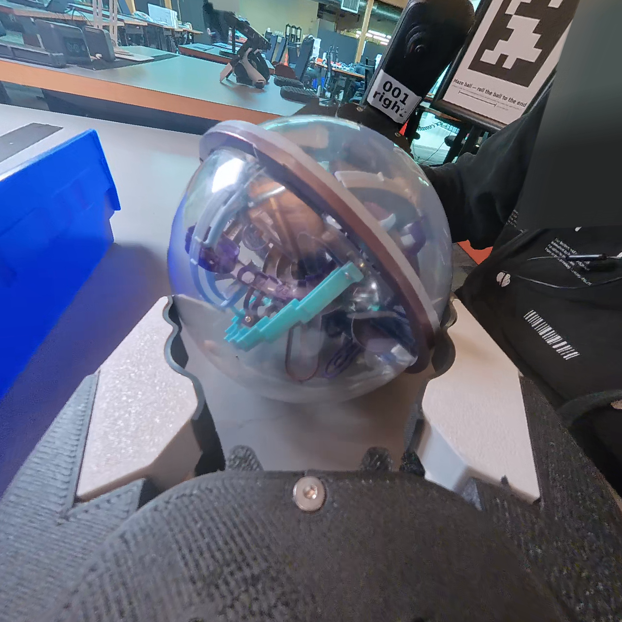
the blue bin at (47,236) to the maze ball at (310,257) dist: 0.195 m
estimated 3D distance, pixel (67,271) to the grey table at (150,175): 0.282 m
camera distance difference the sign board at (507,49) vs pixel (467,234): 0.185 m
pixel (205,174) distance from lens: 0.105 m
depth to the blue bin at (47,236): 0.176 m
